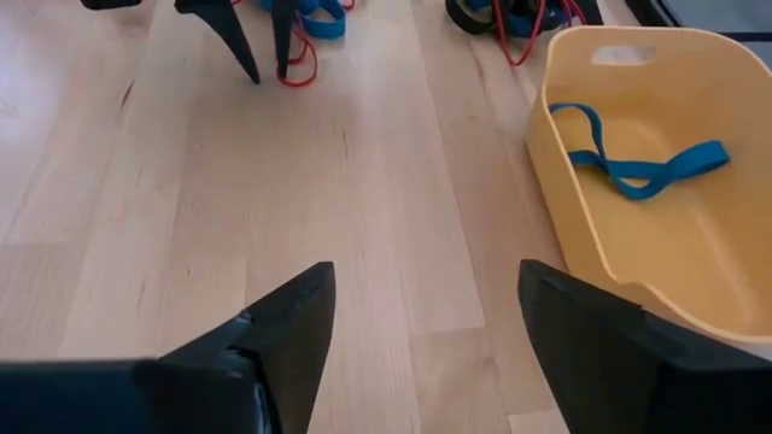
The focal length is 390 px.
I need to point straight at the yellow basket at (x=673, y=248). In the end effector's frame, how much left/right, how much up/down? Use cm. Right by 19 centimetres / down by 6 centimetres
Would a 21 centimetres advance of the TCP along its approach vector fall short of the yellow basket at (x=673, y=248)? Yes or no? No
